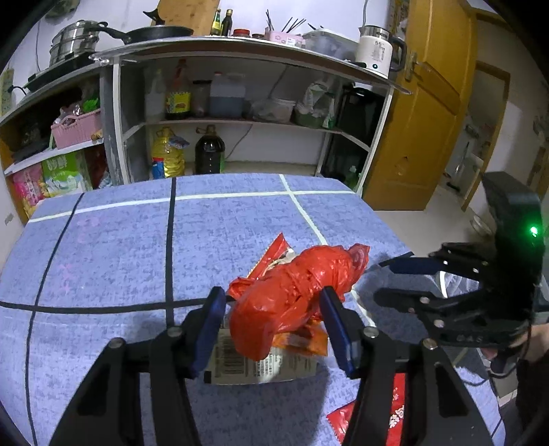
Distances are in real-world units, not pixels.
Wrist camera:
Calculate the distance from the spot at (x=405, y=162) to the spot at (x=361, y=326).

1.255 m

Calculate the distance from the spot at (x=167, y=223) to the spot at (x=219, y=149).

0.839 m

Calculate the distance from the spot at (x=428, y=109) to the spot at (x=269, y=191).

1.172 m

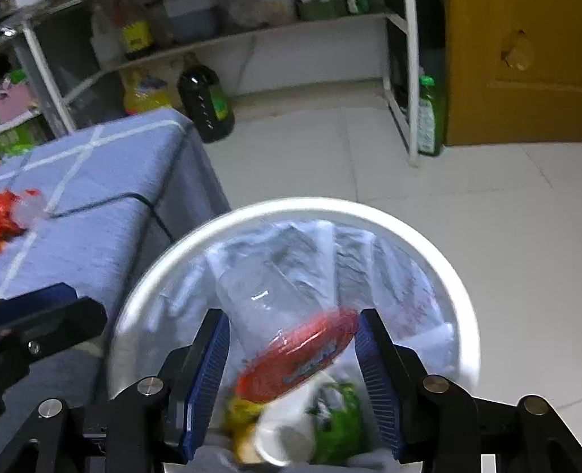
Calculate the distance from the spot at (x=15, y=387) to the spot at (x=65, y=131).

0.978 m

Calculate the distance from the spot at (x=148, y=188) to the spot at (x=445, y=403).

0.321 m

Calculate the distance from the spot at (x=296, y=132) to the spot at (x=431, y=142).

0.475 m

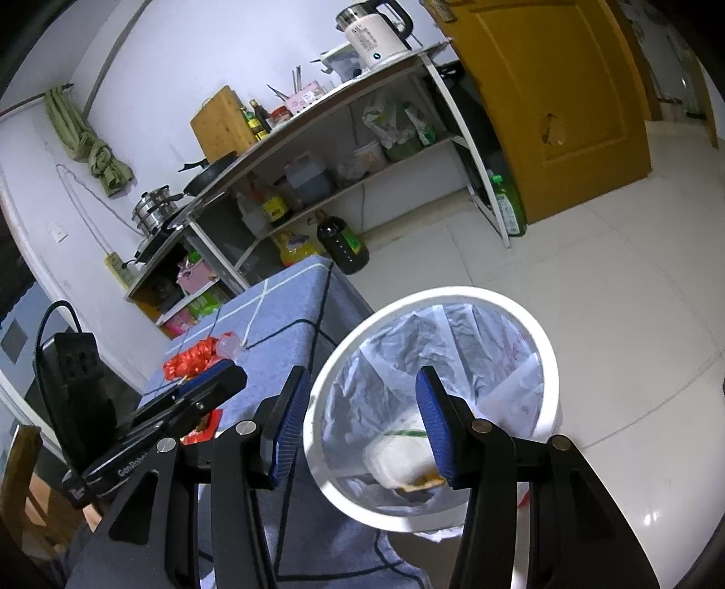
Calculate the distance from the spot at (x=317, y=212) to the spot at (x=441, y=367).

1.057 m

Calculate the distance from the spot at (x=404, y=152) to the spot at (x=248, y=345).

0.920 m

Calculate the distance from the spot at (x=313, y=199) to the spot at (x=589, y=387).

1.174 m

